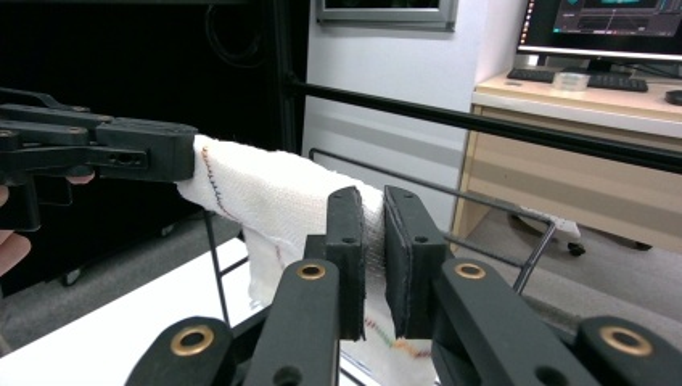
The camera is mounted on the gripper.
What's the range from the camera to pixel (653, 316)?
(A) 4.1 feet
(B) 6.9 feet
A
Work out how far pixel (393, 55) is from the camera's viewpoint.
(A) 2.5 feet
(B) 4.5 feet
B
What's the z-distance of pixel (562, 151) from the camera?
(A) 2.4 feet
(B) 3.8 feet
B
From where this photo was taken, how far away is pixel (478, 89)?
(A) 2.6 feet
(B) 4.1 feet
B
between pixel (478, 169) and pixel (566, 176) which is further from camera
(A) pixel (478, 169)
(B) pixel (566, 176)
A
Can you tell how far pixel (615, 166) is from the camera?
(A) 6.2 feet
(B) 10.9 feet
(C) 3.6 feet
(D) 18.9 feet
C
